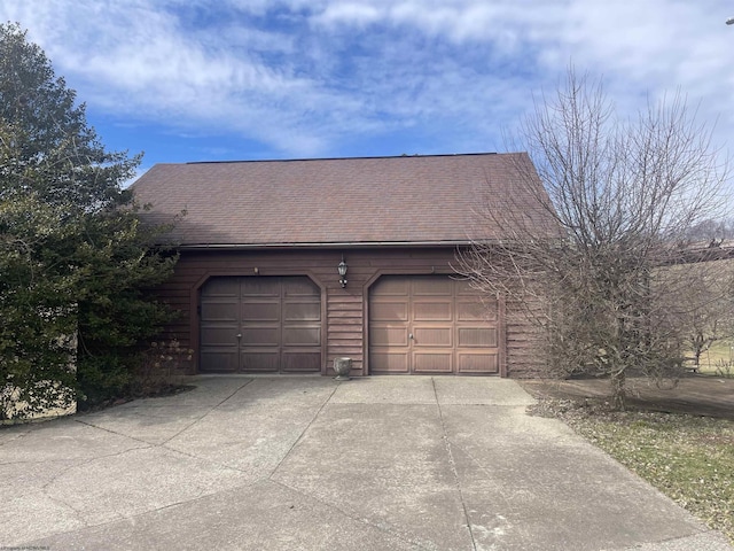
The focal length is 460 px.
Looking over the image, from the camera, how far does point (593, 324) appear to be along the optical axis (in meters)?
6.28

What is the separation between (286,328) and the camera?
10.0 meters

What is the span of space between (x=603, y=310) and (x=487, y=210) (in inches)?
116

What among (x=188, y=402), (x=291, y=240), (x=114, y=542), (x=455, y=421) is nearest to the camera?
(x=114, y=542)

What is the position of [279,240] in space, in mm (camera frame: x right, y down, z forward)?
(-1865, -744, 9766)

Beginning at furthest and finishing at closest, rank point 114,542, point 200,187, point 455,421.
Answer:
1. point 200,187
2. point 455,421
3. point 114,542

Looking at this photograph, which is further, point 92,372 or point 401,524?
point 92,372

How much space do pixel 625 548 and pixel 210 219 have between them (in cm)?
976

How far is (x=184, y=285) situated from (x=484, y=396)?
21.9ft

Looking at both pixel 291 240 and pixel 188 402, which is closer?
pixel 188 402

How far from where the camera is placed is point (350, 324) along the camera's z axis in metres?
9.79

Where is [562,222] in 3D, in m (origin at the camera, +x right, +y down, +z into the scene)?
(2.80, -0.76, 6.59)

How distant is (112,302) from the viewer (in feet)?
25.6

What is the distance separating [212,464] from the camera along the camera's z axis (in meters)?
4.86

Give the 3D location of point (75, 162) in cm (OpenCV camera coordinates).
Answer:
(-498, -193, 784)

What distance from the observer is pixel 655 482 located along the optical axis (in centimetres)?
432

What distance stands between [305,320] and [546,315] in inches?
205

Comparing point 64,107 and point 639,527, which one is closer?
point 639,527

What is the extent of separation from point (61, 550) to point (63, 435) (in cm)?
333

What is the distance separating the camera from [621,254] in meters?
6.22

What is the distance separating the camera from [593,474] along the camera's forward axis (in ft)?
14.9

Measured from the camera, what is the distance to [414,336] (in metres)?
9.75

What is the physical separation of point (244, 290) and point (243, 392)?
2566 millimetres
